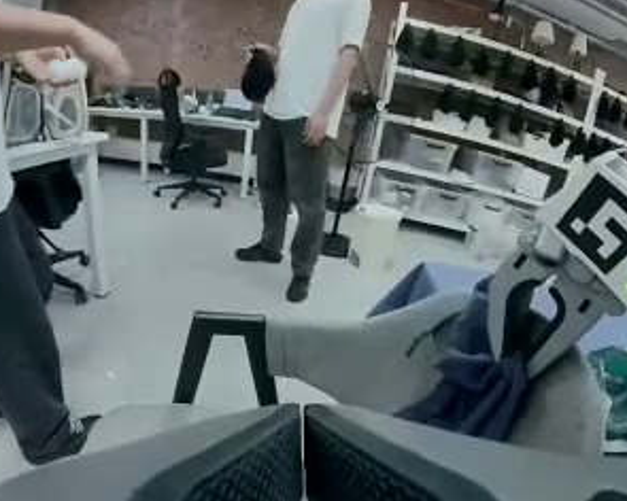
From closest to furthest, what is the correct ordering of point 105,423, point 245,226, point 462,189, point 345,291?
point 105,423 < point 345,291 < point 245,226 < point 462,189

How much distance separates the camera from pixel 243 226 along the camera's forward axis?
7.916 feet

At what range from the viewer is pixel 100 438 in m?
0.409

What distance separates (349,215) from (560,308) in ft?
8.791

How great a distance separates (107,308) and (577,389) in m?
1.584

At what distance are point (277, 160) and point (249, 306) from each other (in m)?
0.756

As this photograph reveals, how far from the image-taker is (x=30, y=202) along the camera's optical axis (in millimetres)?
1009

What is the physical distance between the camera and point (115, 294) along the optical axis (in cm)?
139.2

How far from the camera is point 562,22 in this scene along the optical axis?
2515 millimetres

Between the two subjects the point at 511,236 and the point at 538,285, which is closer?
the point at 538,285

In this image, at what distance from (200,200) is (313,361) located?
2614mm

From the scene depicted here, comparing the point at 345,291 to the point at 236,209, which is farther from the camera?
the point at 236,209

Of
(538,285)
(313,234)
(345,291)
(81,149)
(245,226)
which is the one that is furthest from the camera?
(245,226)

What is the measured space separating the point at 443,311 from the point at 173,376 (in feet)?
3.368

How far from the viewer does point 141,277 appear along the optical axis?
1563mm

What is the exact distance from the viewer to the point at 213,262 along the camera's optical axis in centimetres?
186.9

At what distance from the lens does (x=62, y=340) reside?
1.054 metres

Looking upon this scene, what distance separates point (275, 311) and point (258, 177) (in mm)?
731

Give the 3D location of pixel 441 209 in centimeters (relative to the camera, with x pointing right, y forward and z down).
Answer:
(119.2, 287.9, -38.7)

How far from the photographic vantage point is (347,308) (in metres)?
1.664

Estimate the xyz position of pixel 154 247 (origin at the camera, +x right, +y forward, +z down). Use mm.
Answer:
(-1001, 1886, -20)

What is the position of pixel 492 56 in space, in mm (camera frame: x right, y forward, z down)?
(1627, 2446, -1760)
